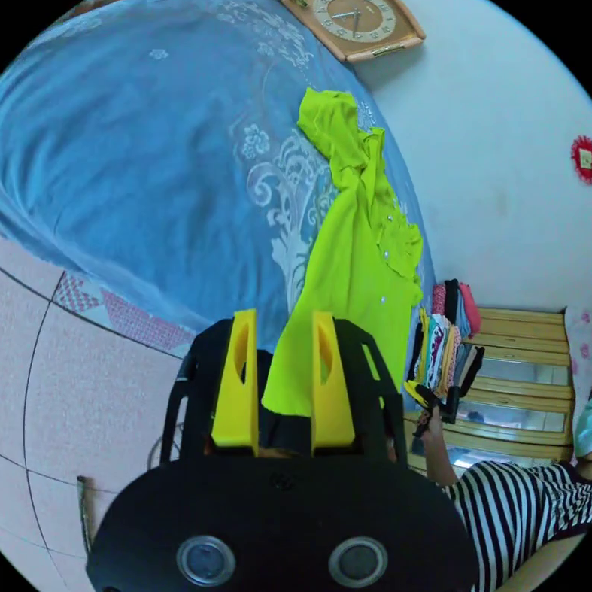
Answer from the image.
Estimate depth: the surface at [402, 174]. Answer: The camera is 80.3 cm from the surface at [402, 174].
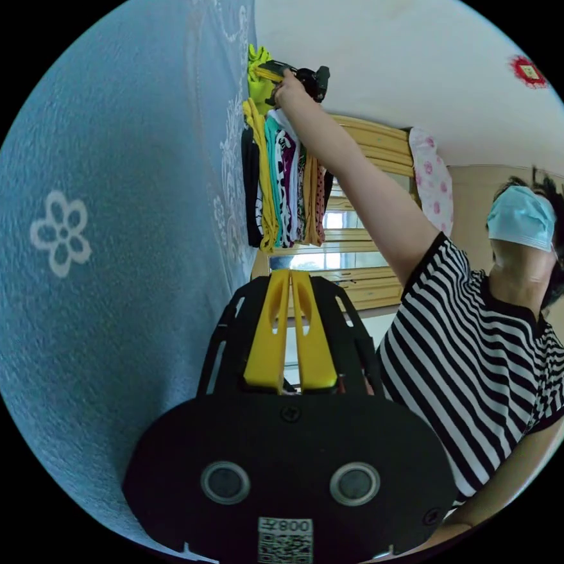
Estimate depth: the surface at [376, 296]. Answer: The camera is 182.1 cm from the surface at [376, 296].
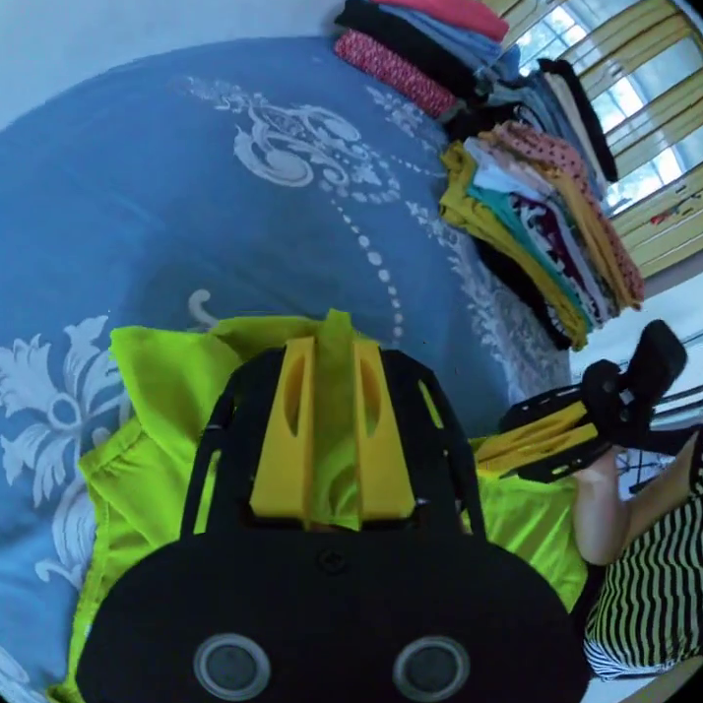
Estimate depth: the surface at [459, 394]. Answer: The camera is 25.6 cm from the surface at [459, 394].
